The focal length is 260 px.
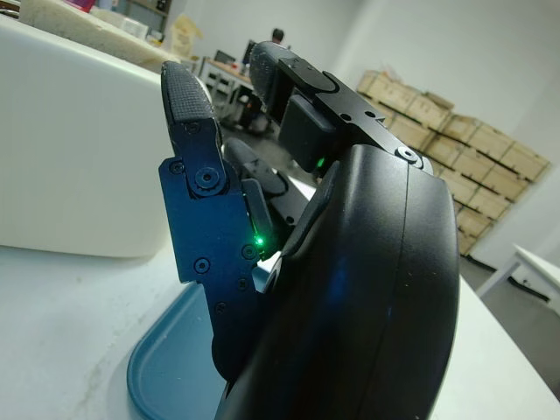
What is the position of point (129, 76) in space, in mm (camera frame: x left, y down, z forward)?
(88, -80, 163)

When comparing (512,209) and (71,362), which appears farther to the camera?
(512,209)

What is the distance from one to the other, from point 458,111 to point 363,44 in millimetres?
1240

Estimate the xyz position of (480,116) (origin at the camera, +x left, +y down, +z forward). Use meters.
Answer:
(-2.179, -0.917, 2.690)

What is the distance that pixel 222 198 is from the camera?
7.6 centimetres

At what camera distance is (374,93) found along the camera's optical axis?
2717mm

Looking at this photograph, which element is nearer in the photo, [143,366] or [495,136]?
[143,366]

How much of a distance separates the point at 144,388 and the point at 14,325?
92mm

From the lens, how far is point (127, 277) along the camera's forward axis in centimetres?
22.7

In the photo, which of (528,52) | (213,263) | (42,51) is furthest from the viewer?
(528,52)

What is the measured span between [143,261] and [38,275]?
0.252 feet

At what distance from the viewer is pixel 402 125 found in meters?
2.749

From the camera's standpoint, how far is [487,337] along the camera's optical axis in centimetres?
42.3

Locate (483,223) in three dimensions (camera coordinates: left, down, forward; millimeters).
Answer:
(-2304, 197, 2818)

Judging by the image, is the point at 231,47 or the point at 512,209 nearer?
the point at 512,209

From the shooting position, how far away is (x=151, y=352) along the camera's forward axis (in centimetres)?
18.0

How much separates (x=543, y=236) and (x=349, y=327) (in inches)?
154.00

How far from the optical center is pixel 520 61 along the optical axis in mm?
2481

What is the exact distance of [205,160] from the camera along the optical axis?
78 millimetres

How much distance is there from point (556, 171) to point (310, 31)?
3.048 metres

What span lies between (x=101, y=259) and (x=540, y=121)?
147.99 inches

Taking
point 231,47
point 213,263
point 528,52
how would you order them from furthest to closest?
point 231,47, point 528,52, point 213,263

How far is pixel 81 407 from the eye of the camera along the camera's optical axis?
14.2cm
